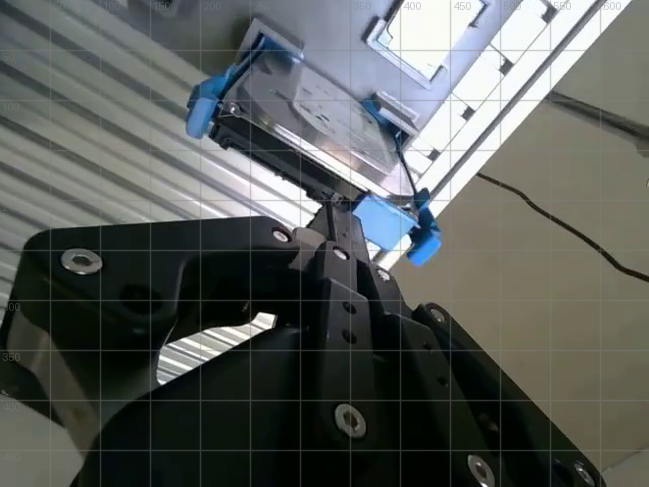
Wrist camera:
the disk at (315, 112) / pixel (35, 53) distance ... 23.0 centimeters.
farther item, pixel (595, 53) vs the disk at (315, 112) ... Pixel (595, 53).
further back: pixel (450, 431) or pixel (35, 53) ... Pixel (35, 53).
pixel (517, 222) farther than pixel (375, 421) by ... 125.0 centimeters.
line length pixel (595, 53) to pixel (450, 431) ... 125.5 centimeters.
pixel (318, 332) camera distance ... 8.3 centimeters.
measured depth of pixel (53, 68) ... 29.2 centimeters.
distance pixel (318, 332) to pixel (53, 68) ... 32.2 centimeters.
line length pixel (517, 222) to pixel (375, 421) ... 140.4 centimeters.
